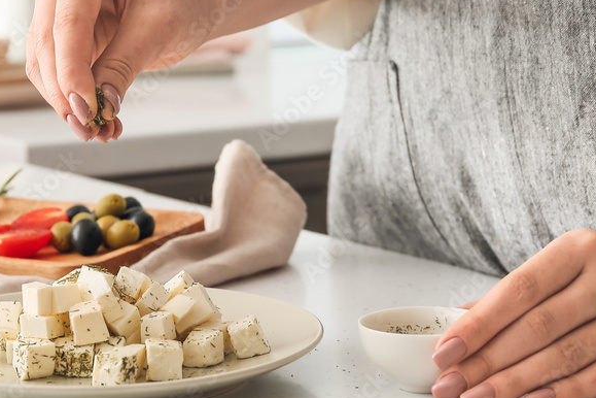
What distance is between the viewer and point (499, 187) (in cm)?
121

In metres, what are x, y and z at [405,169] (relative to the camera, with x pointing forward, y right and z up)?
(1.33, 0.14, 0.04)

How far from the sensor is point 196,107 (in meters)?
2.54

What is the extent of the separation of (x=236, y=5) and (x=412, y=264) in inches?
15.4

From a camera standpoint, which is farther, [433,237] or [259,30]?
[259,30]

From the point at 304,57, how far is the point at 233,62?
716 millimetres

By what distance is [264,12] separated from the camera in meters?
1.21

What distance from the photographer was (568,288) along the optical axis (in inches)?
30.0

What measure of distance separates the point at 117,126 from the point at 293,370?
281mm

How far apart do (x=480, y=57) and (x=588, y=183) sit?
20 cm

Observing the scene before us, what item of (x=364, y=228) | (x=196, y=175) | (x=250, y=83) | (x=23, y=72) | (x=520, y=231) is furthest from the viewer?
(x=250, y=83)

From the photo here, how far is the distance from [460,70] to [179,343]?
2.06 ft

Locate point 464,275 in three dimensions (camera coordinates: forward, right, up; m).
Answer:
(1.21, 0.20, -0.09)

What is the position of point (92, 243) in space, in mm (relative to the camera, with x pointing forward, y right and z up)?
(1152, -239, -52)

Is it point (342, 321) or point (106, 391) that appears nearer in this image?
point (106, 391)

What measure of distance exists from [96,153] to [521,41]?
1036 millimetres

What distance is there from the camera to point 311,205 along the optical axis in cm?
227

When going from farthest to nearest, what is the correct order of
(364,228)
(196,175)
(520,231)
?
1. (196,175)
2. (364,228)
3. (520,231)

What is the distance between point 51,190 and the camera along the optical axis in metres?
1.67

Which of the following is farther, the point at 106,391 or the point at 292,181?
the point at 292,181

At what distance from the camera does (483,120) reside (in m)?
1.21

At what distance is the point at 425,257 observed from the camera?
1373 mm

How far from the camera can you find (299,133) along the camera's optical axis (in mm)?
2178
